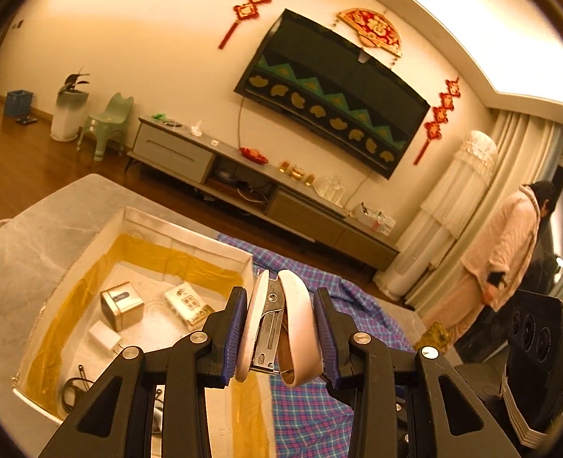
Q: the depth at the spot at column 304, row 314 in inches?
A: 4.0 in.
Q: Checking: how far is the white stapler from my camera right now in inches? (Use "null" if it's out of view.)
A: 4.1 in.
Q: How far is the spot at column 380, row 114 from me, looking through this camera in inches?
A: 60.8 in.
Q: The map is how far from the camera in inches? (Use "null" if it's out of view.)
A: null
